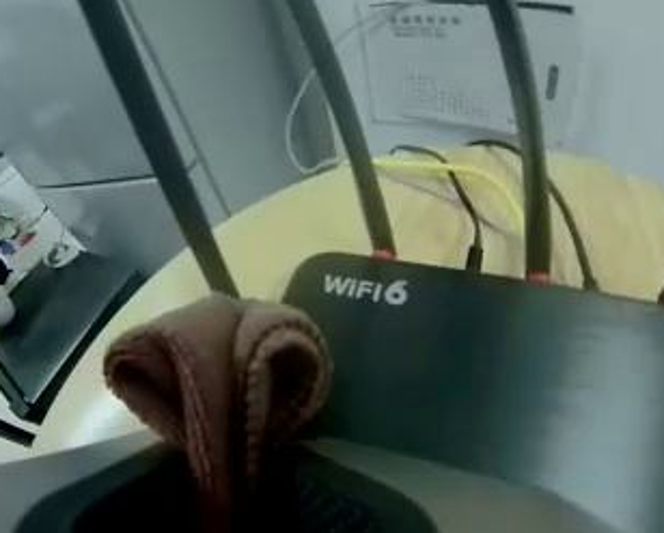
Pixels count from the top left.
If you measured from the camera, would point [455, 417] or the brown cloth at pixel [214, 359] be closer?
the brown cloth at pixel [214, 359]

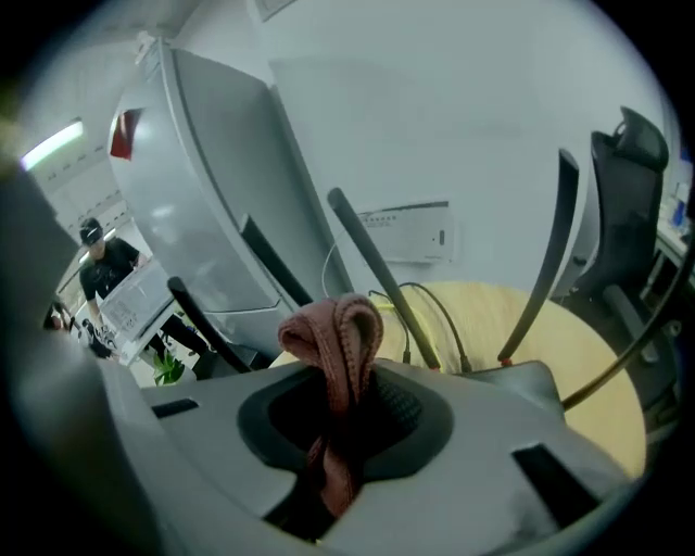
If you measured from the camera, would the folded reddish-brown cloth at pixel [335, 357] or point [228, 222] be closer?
the folded reddish-brown cloth at pixel [335, 357]

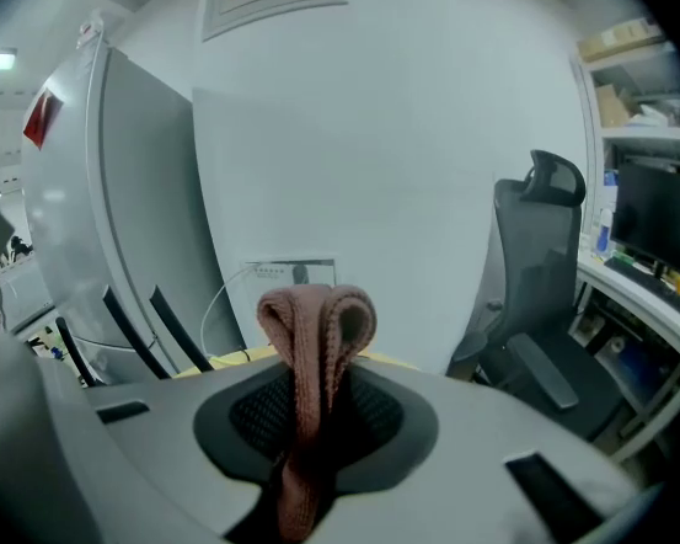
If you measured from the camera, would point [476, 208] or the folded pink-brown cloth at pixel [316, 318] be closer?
the folded pink-brown cloth at pixel [316, 318]

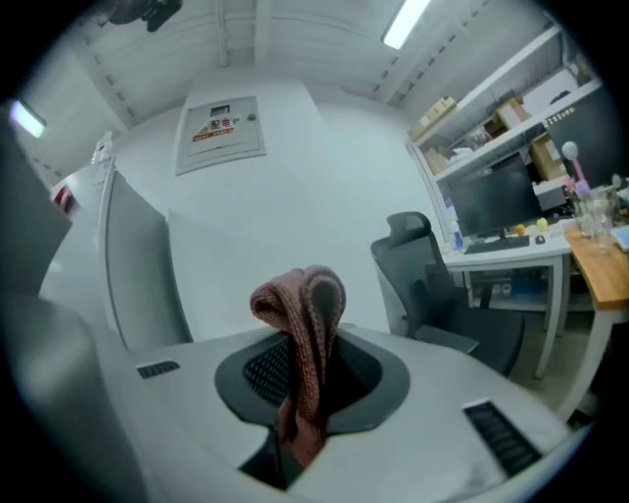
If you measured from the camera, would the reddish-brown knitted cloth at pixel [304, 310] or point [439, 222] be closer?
the reddish-brown knitted cloth at pixel [304, 310]

